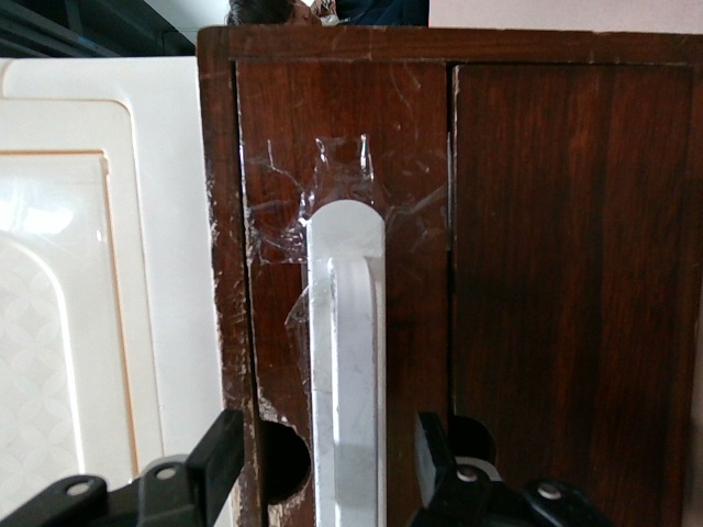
From where this photo was taken, how far away is pixel (455, 322) (centimeters)? Return JSON.
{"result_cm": 17.8}
How far away from the viewer does pixel (142, 397) sit (centimeters)? Return JSON.
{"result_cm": 18.1}
Tell me which of pixel (346, 367) and pixel (120, 377) sits nearer to the lens. Return JSON.
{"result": "pixel (346, 367)"}
hey which is further back, pixel (575, 351) or pixel (339, 45)
Return JSON.
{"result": "pixel (575, 351)"}
